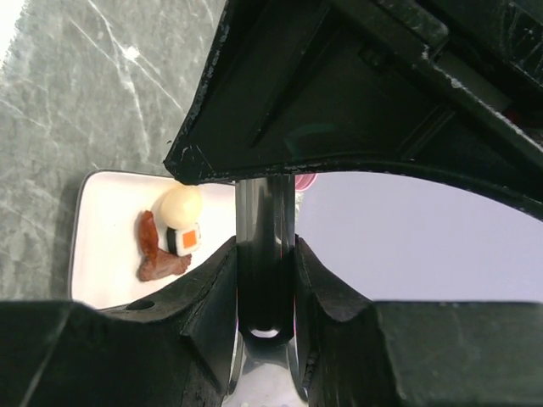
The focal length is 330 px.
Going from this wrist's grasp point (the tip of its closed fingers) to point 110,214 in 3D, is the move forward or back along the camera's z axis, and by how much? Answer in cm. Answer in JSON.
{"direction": "forward", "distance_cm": 22.5}

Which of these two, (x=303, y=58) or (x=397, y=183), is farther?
(x=397, y=183)

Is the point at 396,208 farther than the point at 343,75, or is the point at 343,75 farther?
the point at 396,208

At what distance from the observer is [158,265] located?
0.43 metres

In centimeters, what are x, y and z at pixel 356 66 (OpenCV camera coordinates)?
(2.2, -3.7, 9.1)

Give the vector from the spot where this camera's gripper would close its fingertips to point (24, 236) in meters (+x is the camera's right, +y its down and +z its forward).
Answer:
(-0.240, 0.016, 0.170)

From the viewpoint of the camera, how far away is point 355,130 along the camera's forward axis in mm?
96

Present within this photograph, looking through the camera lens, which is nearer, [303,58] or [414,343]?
[414,343]

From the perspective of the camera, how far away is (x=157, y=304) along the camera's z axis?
73mm

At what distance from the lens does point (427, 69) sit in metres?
0.07

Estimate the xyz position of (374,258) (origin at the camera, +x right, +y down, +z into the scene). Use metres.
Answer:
(0.187, 0.109, 0.643)

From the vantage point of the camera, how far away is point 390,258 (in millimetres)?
628

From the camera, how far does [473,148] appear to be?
8.1 centimetres

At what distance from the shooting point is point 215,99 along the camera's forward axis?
110 mm

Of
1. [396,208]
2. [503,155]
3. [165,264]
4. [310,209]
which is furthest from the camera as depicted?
[310,209]

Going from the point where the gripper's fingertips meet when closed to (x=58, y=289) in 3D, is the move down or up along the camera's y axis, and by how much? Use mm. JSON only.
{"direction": "down", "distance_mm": 75}

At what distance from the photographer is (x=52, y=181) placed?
332 mm

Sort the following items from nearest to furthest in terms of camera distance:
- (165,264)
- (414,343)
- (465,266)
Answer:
(414,343) → (165,264) → (465,266)

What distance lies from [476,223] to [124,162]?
1.834 feet

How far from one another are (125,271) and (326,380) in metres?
0.40

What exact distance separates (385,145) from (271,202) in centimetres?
4.6

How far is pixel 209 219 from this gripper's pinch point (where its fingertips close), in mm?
358

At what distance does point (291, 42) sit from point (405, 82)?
0.03 meters

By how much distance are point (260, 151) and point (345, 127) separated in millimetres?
29

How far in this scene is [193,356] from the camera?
6.8cm

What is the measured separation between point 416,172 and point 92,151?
365mm

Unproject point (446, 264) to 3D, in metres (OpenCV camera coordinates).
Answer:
(0.295, 0.109, 0.578)
